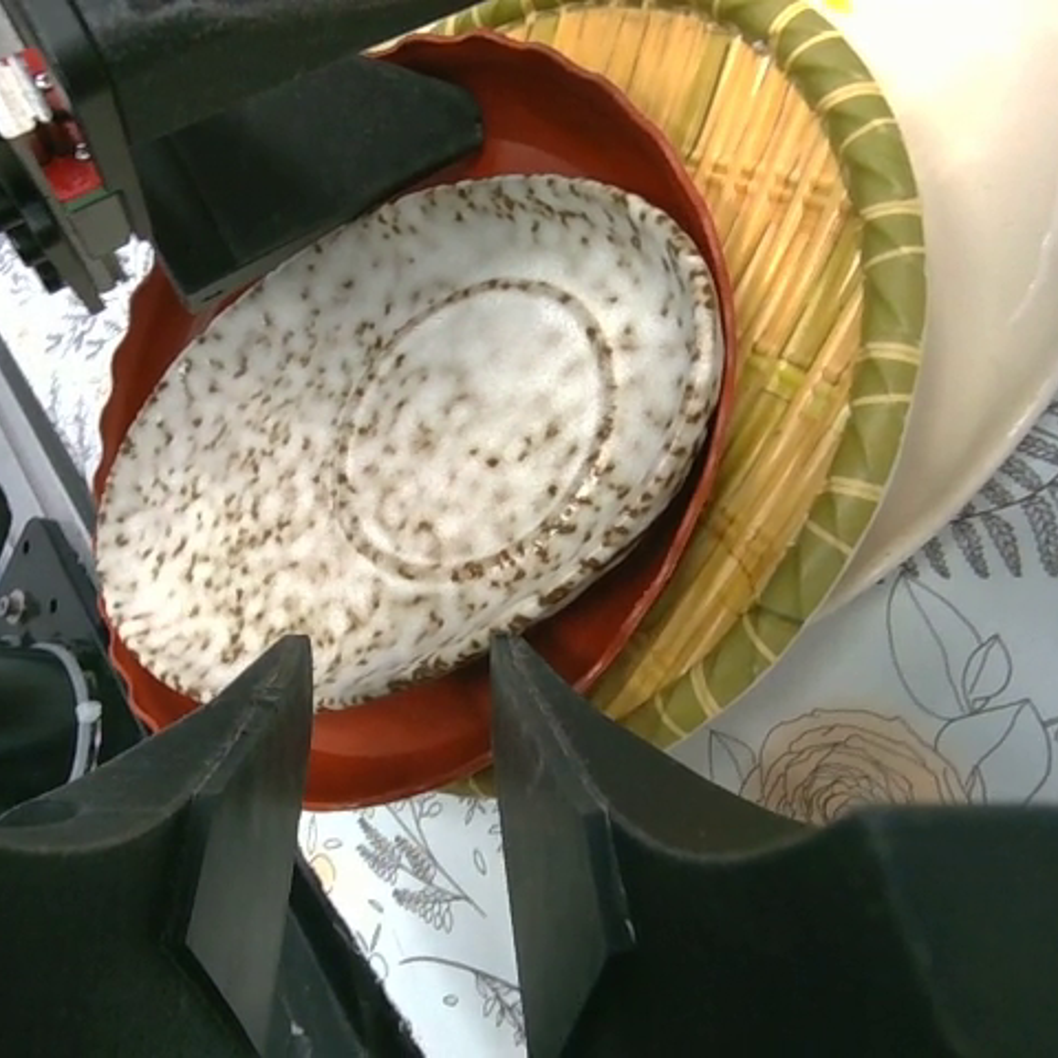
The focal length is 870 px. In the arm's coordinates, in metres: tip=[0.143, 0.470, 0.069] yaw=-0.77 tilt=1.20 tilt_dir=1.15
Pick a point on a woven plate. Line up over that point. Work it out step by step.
Woven plate: at (801, 331)
Where the gripper would land: (439, 653)
Offset right in the image ≈ 0.061 m
Offset up in the image ≈ 0.052 m
Image right, in the arm's axes = (cos(yaw), sin(yaw)) = (cos(-0.77), sin(-0.77)) = (0.718, -0.696)
Image up, in the arm's axes = (-sin(yaw), cos(yaw)) = (0.696, 0.718)
Move = offset right × image right + offset up × image up = 0.061 × (0.718, -0.696) + 0.052 × (0.696, 0.718) = (0.080, -0.005) m
New position = tip + move = (0.143, 0.470) + (0.080, -0.005) = (0.223, 0.465) m
Distance to move = √(0.080² + (-0.005)²) = 0.080 m
Lined up to begin with (within 0.02 m)? 0.080 ≥ 0.02, so no
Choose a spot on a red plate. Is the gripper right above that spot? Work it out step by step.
Red plate: at (393, 761)
Where the gripper would land: (439, 653)
Offset right in the image ≈ -0.020 m
Offset up in the image ≈ -0.019 m
Image right, in the arm's axes = (cos(yaw), sin(yaw)) = (cos(-0.77), sin(-0.77)) = (0.718, -0.696)
Image up, in the arm's axes = (-sin(yaw), cos(yaw)) = (0.696, 0.718)
Move = offset right × image right + offset up × image up = -0.020 × (0.718, -0.696) + (-0.019) × (0.696, 0.718) = (-0.028, 0.000) m
New position = tip + move = (0.143, 0.470) + (-0.028, 0.000) = (0.115, 0.470) m
Distance to move = √((-0.028)² + 0.000²) = 0.028 m
Lined up (within 0.02 m)? 0.028 ≥ 0.02, so no
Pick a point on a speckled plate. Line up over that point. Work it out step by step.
Speckled plate: at (426, 419)
Where the gripper would land: (439, 653)
Offset right in the image ≈ -0.013 m
Offset up in the image ≈ 0.050 m
Image right, in the arm's axes = (cos(yaw), sin(yaw)) = (cos(-0.77), sin(-0.77)) = (0.718, -0.696)
Image up, in the arm's axes = (-sin(yaw), cos(yaw)) = (0.696, 0.718)
Move = offset right × image right + offset up × image up = -0.013 × (0.718, -0.696) + 0.050 × (0.696, 0.718) = (0.025, 0.045) m
New position = tip + move = (0.143, 0.470) + (0.025, 0.045) = (0.168, 0.515) m
Distance to move = √(0.025² + 0.045²) = 0.051 m
Lined up to begin with (within 0.02 m)? 0.051 ≥ 0.02, so no
